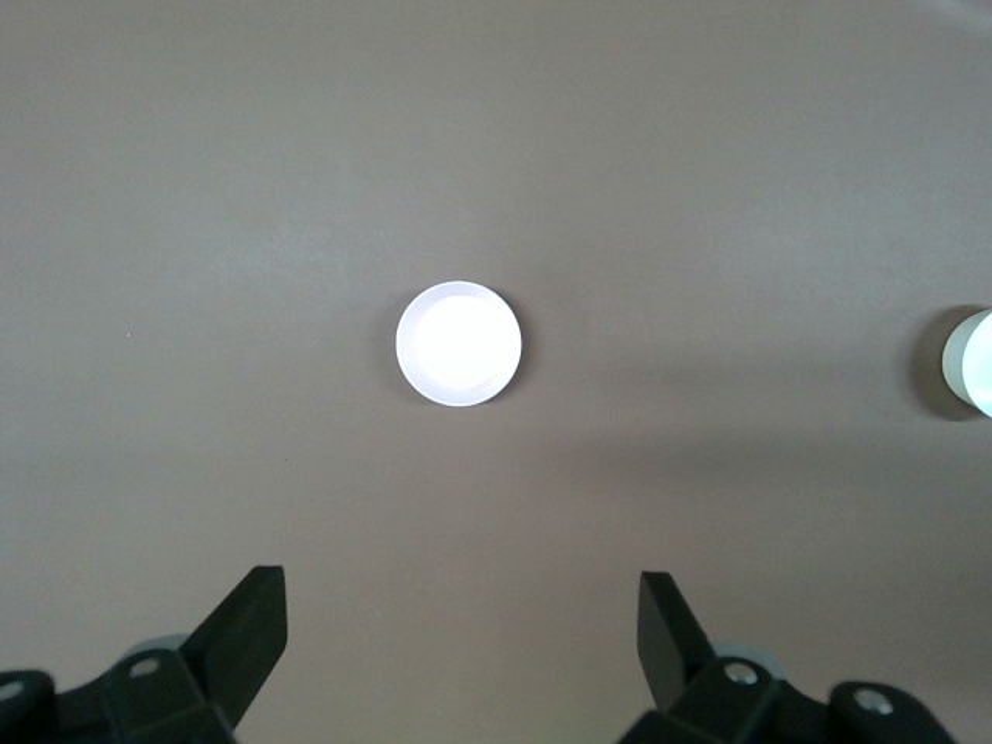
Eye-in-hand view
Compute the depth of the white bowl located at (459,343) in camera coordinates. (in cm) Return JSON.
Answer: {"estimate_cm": 61.4}
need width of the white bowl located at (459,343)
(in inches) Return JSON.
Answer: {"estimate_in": 5.0}
